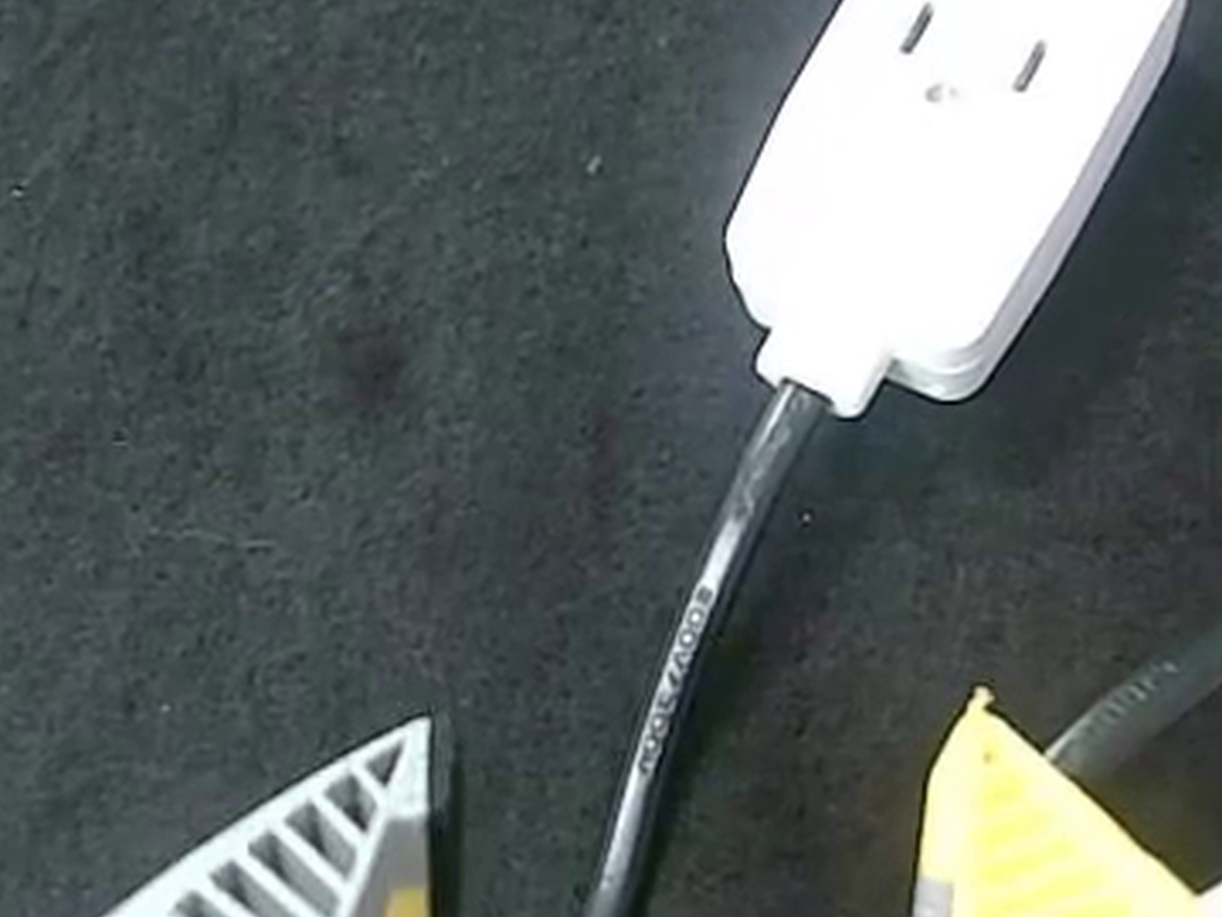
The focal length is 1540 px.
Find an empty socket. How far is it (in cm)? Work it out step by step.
Pixel: (958, 123)
Endpoints: (806, 64), (1088, 213)
Span in pixels = sqrt((1088 - 806)^2 + (213 - 64)^2) = 319 px
True span ≈ 3.1 cm
Distance = focal length * true span / span in pixels = 1540 * 3.1 / 319 = 15.0 cm
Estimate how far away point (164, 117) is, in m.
0.197
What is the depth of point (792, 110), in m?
0.155
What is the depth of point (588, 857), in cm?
15.7
